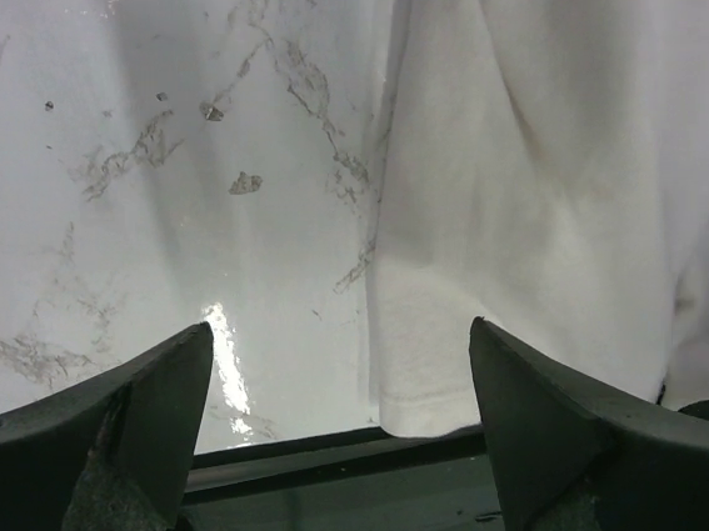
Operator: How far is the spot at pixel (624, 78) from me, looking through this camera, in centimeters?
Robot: It's about 16.3cm away.
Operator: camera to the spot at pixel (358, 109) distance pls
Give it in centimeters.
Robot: 15.2cm, roughly.
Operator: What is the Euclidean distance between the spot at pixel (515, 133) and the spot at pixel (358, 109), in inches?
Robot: About 2.2in, straight-line.
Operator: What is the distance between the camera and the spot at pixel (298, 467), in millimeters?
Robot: Around 259mm.
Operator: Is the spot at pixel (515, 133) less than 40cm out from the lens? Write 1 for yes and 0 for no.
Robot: 1
